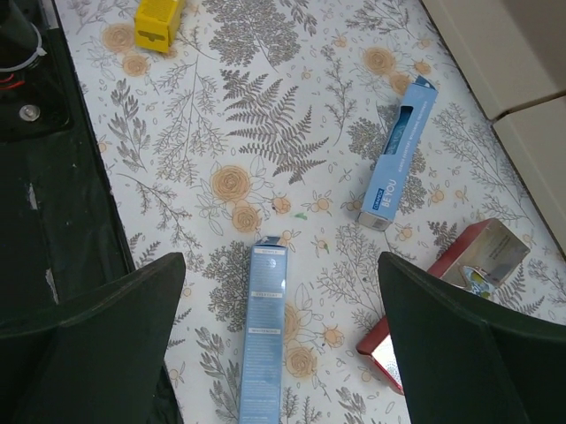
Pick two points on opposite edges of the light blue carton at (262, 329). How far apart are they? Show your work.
Physical size ≈ 3.2 cm
Endpoints: (245, 329), (283, 331)
Size in the image = √((283 - 245)² + (331 - 329)²) = 38 px
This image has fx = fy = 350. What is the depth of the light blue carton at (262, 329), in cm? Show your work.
Distance from the camera = focal length · physical size / size in the image = 350 · 3.2 / 38 = 29.5 cm
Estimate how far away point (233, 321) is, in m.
0.327
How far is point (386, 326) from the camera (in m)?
0.317
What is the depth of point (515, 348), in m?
0.060
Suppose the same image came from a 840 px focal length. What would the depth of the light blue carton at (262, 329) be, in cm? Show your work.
Distance from the camera = focal length · physical size / size in the image = 840 · 3.2 / 38 = 70.7 cm
